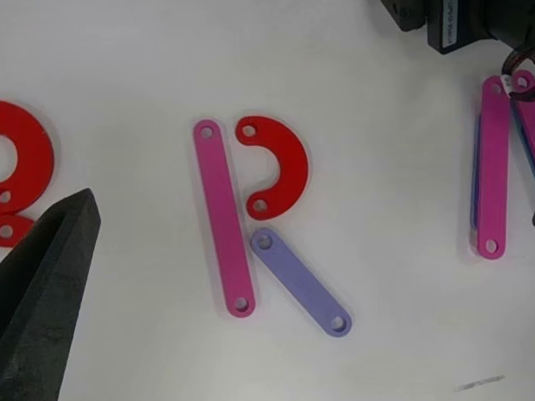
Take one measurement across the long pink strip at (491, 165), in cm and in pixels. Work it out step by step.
Actual span ≈ 13.1 cm
Opposite edges: (487, 259), (495, 76)
Span in pixels = √((495 − 487)² + (259 − 76)²) = 183 px
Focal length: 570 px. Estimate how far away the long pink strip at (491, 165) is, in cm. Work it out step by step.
Depth = focal length × actual span ÷ span in pixels = 570 × 13.1 ÷ 183 = 40.8 cm
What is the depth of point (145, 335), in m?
0.348
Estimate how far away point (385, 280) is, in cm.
37.7
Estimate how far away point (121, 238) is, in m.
0.354
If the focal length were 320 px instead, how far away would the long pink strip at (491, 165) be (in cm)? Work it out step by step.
Depth = focal length × actual span ÷ span in pixels = 320 × 13.1 ÷ 183 = 22.9 cm
